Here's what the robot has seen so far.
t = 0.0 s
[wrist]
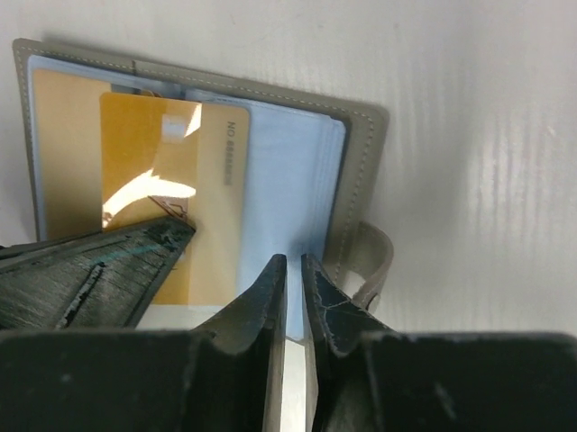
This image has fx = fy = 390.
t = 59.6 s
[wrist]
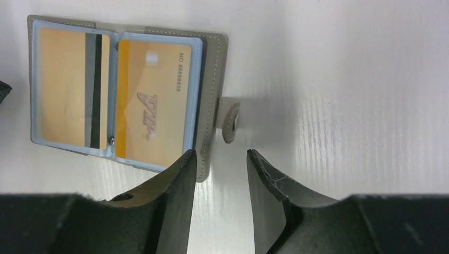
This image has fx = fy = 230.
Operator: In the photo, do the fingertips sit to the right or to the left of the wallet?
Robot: right
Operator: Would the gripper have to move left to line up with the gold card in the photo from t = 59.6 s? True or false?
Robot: true
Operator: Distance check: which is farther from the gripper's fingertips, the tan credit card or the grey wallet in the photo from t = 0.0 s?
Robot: the tan credit card
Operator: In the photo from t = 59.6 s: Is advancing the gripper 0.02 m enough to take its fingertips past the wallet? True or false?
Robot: false
